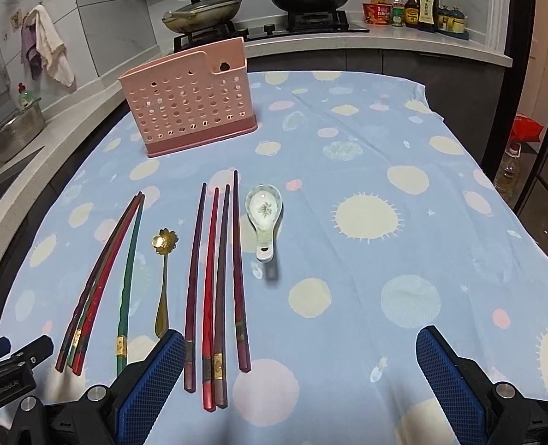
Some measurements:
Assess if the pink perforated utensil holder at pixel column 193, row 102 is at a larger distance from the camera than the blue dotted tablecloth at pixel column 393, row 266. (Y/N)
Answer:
Y
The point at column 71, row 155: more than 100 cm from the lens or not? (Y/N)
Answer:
N
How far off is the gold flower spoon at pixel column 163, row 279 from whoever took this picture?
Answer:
Depth: 25.0 cm.
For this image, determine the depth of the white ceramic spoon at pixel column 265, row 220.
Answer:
The depth is 28.1 cm.
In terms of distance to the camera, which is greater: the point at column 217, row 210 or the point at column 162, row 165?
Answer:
The point at column 162, row 165.
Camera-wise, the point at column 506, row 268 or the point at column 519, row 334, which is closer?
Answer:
The point at column 519, row 334 is nearer the lens.
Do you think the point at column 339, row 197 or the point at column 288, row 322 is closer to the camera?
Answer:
The point at column 288, row 322 is the nearer one.
